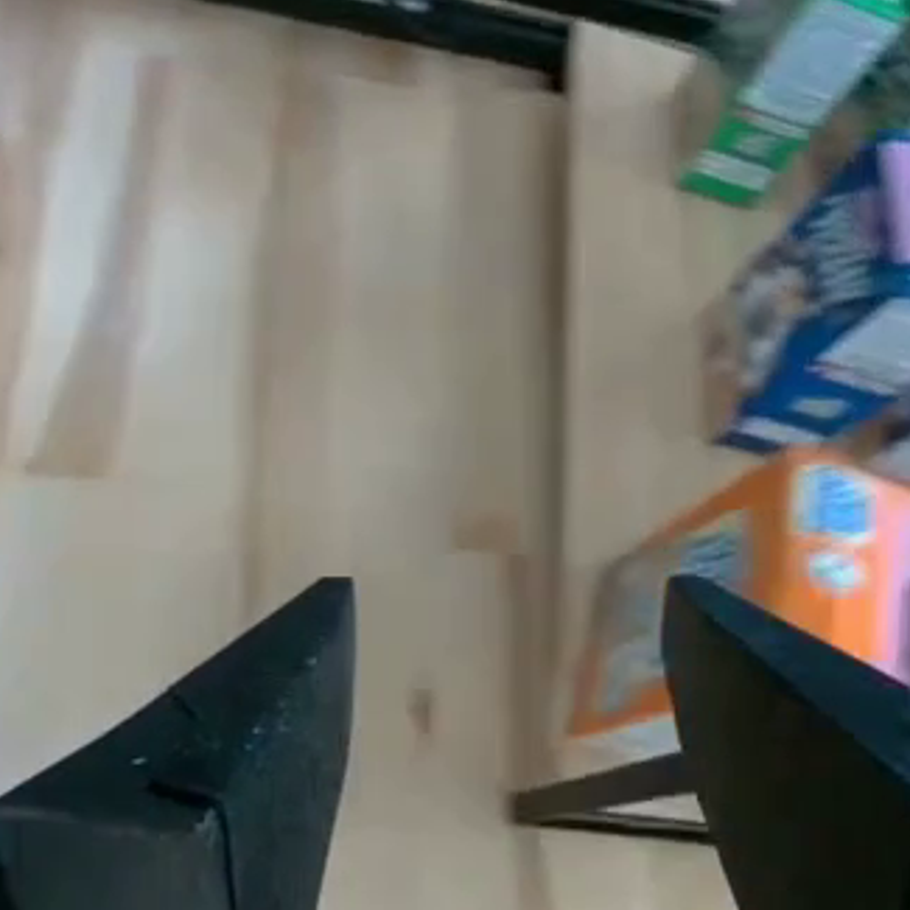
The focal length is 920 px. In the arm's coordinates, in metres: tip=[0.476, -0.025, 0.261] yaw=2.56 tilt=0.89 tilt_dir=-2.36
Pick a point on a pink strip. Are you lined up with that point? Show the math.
Pink strip: at (908, 180)
Going straight down, the gripper lands at: (301, 858)
Offset right in the picture ≈ 0.172 m
Offset up in the picture ≈ 0.202 m
Picture right, in the arm's axes = (cos(yaw), sin(yaw)) = (cos(2.56), sin(2.56)) = (-0.836, 0.549)
Picture up, in the arm's axes = (-sin(yaw), cos(yaw)) = (-0.549, -0.836)
Move = offset right × picture right + offset up × picture up = 0.172 × (-0.836, 0.549) + 0.202 × (-0.549, -0.836) = (-0.255, -0.074) m
New position = tip + move = (0.476, -0.025) + (-0.255, -0.074) = (0.221, -0.099) m
Distance to move = √((-0.255)² + (-0.074)²) = 0.266 m
Lined up (within 0.02 m)? 0.266 ≥ 0.02, so no
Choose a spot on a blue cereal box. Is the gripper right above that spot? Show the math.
Blue cereal box: at (858, 303)
Going straight down, the gripper lands at: (301, 858)
Offset right in the picture ≈ 0.161 m
Offset up in the picture ≈ 0.165 m
Picture right, in the arm's axes = (cos(yaw), sin(yaw)) = (cos(2.56), sin(2.56)) = (-0.836, 0.549)
Picture up, in the arm's axes = (-sin(yaw), cos(yaw)) = (-0.549, -0.836)
Move = offset right × picture right + offset up × picture up = 0.161 × (-0.836, 0.549) + 0.165 × (-0.549, -0.836) = (-0.225, -0.050) m
New position = tip + move = (0.476, -0.025) + (-0.225, -0.050) = (0.251, -0.075) m
Distance to move = √((-0.225)² + (-0.050)²) = 0.230 m
Lined up (within 0.02 m)? 0.230 ≥ 0.02, so no
